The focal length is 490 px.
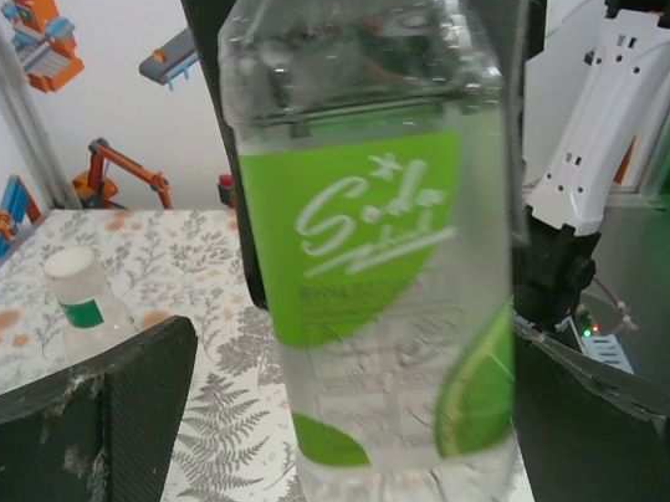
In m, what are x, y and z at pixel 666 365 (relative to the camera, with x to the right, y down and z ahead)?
(0.365, 0.127, 0.525)

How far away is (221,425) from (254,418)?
0.03 metres

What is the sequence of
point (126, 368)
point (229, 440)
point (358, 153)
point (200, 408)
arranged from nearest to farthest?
point (358, 153) < point (126, 368) < point (229, 440) < point (200, 408)

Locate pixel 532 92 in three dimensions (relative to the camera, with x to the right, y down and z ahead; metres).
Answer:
(0.297, -0.238, 0.733)

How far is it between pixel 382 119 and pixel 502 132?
23 mm

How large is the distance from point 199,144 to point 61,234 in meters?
0.26

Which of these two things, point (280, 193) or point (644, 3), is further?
point (644, 3)

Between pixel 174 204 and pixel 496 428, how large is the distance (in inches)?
34.72

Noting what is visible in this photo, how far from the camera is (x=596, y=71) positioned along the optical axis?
435 millimetres

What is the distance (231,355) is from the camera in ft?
1.85

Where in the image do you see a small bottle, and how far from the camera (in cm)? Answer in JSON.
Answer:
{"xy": [86, 316], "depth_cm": 39.7}

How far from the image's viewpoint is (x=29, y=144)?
0.82m

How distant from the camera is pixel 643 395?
0.09 metres

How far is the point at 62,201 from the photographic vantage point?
0.89m

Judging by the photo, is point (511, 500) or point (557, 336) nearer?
point (511, 500)

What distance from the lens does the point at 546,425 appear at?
107 millimetres

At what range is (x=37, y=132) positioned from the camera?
0.82m

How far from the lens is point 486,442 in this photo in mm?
96

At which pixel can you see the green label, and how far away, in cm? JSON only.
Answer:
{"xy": [368, 232], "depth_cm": 8.2}

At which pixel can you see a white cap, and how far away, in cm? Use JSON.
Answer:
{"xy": [71, 264], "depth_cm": 38.1}
